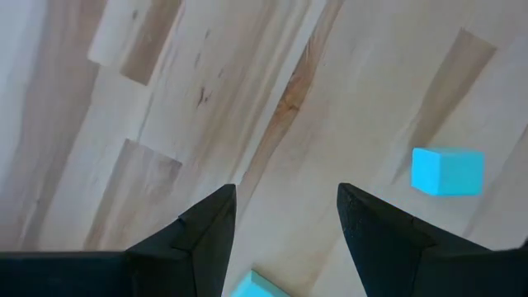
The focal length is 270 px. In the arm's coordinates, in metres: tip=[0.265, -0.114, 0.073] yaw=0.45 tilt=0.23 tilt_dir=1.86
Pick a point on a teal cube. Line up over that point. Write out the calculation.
Teal cube: pixel (447, 172)
Where the gripper would land: (275, 161)
Error right in the picture ~ 0.109 m
Error up in the picture ~ -0.002 m
Picture right, in the arm's axes = (cos(yaw), sin(yaw)) = (cos(0.45), sin(0.45)) = (0.900, 0.435)
Picture up, in the arm's axes = (-sin(yaw), cos(yaw)) = (-0.435, 0.900)
Move = error right * picture right + error up * picture up = 0.109 * (0.900, 0.435) + (-0.002) * (-0.435, 0.900) = (0.099, 0.046) m
New position = tip + move = (0.265, -0.114) + (0.099, 0.046) = (0.364, -0.068) m
Distance to move = sqrt(0.099**2 + 0.046**2) = 0.109 m
Already lined up (within 0.02 m)? 0.109 >= 0.02, so no
